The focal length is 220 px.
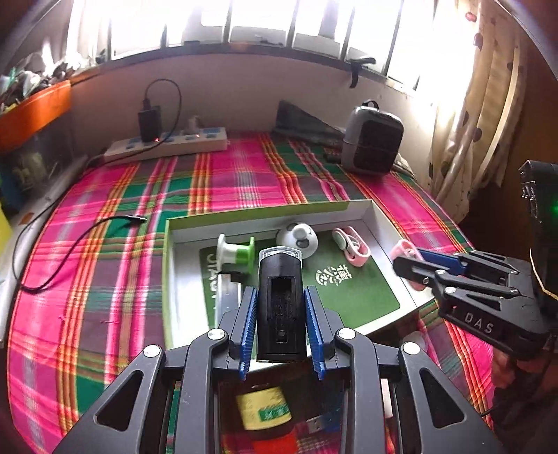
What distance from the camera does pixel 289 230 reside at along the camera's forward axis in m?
0.219

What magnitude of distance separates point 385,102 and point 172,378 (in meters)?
0.682

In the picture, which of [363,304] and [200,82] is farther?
[200,82]

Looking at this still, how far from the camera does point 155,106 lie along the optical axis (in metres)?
0.305

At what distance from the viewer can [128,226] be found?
21.6 cm

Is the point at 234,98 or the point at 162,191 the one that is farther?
the point at 234,98

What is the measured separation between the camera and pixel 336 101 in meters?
0.446

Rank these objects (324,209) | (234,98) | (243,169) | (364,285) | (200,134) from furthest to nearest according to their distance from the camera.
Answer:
(234,98)
(200,134)
(243,169)
(324,209)
(364,285)

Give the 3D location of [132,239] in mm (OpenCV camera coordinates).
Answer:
(-167, 2, 205)

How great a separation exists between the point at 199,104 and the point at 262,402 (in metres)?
0.510

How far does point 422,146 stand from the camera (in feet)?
1.905

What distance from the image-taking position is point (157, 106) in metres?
0.307

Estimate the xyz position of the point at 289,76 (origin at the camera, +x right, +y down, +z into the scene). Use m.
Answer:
(0.026, -0.362, 0.385)

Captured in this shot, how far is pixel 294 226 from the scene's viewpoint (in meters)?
0.216

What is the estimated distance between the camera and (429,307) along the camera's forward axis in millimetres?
197

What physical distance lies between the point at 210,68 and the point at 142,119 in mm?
181

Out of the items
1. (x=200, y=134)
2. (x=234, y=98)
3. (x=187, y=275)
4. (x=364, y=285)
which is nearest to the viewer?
(x=187, y=275)

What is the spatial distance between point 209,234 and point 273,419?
0.582ft

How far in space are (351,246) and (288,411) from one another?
0.168 meters

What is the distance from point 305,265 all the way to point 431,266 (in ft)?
0.398

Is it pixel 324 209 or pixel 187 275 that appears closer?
pixel 187 275

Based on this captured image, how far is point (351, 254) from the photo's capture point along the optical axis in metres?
0.225

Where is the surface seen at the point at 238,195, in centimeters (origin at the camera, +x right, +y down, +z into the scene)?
(-5.4, -5.7, 28.3)
